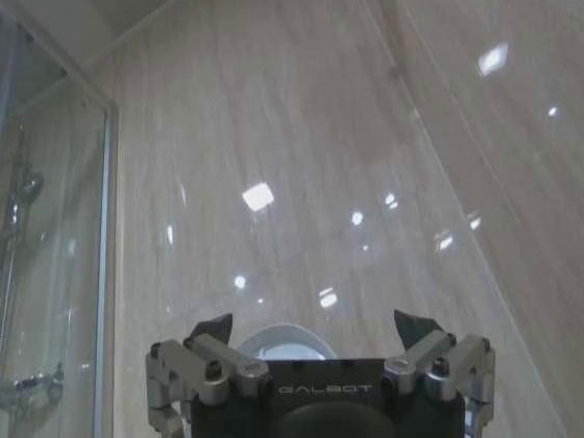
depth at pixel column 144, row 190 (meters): 1.288
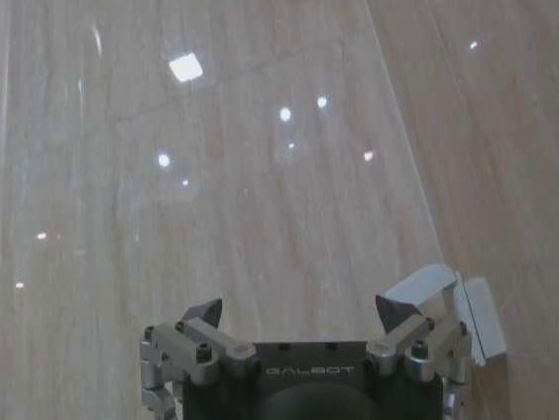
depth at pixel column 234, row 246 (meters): 0.690
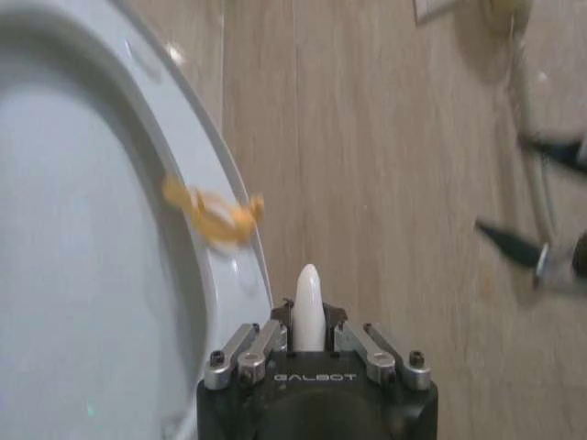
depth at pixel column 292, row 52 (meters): 0.726
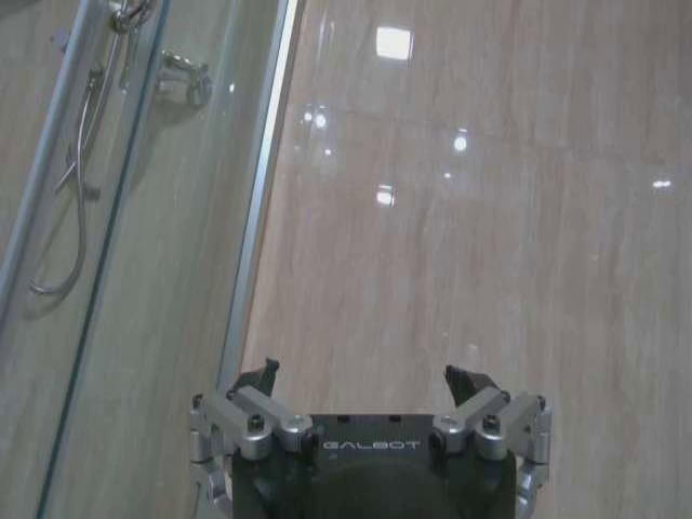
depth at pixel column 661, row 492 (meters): 0.623
